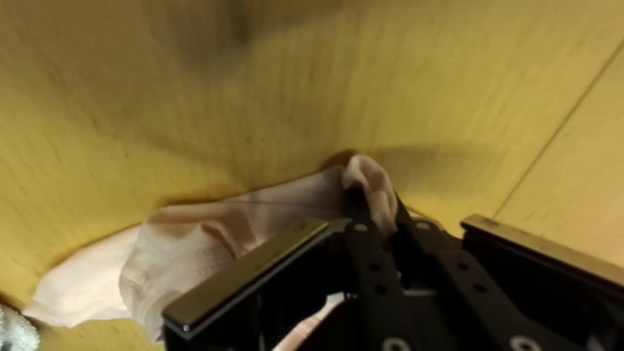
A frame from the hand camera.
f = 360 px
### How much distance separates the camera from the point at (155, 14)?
About 11.4 cm

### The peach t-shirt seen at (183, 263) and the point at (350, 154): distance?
About 9.3 cm

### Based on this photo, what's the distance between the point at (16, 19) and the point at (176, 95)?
About 5.1 cm

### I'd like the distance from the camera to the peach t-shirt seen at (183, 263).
About 16.6 cm

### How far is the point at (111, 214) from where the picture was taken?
About 18.6 cm

